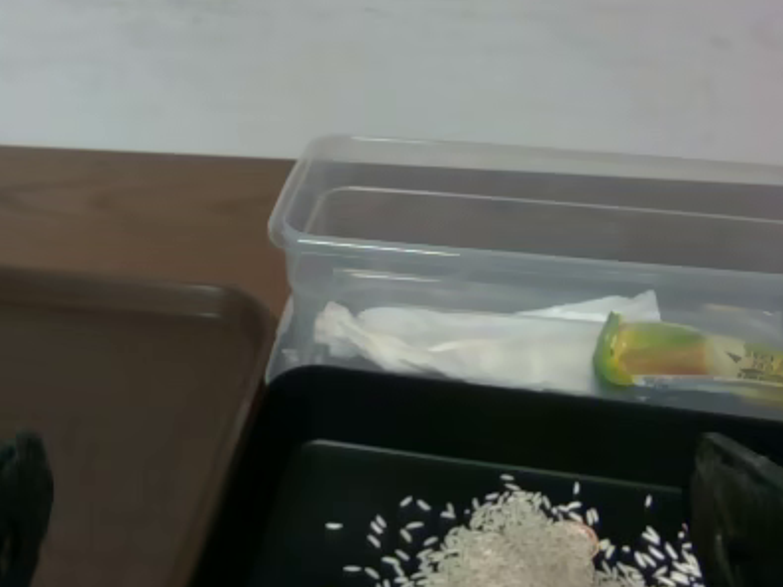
lateral correction for the napkin at (464, 346) = Right by 2.2 inches.
the napkin at (464, 346) offset from fingertips along pointing direction = 9.0 inches.
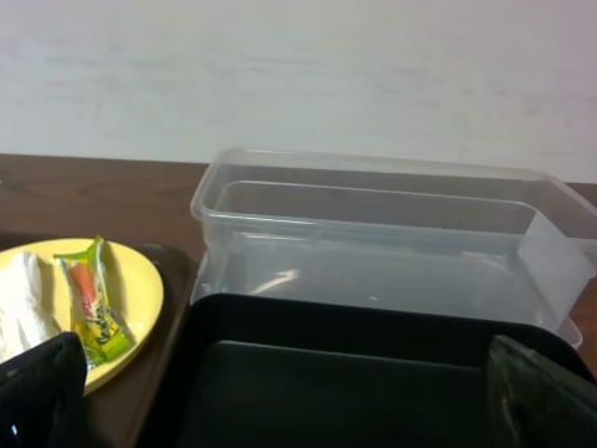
lateral correction for the plate at (133, 286) = Left by 5.0 inches.
the plate at (133, 286) offset from fingertips along pointing direction = 8.8 inches.
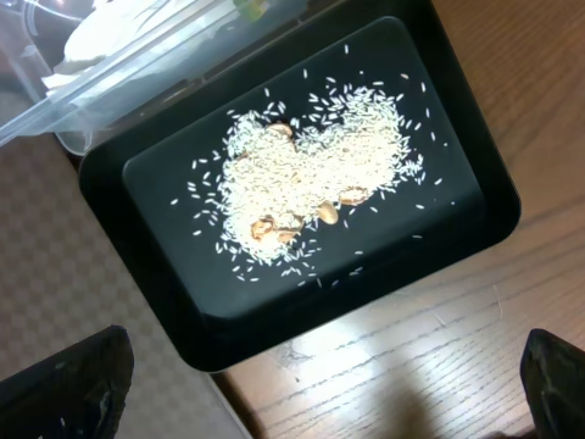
lateral correction for the black tray at (167, 287) = Left by 5.0 inches.
the black tray at (167, 287) offset from fingertips along pointing direction = 7.6 inches.
